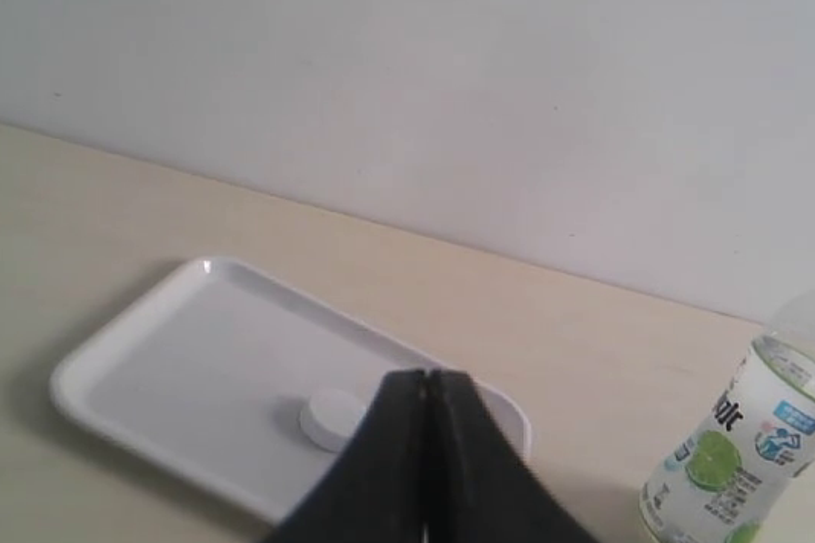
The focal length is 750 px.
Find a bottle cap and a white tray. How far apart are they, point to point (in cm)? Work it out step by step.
Bottle cap: pixel (327, 420), depth ≈ 42.8 cm
White tray: pixel (141, 359), depth ≈ 42.6 cm
Difference in the image plane ≈ 11.0 cm
Depth difference = 42.8 − 42.6 = 0.2 cm
Straight-line distance = √(difference in the image plane² + depth difference²) = √(11.0² + 0.2²) = 11.0 cm
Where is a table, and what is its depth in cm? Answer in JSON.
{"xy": [32, 200], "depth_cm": 51.8}
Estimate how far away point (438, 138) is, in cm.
69.0
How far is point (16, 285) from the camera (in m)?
0.438
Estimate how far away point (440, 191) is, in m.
0.725
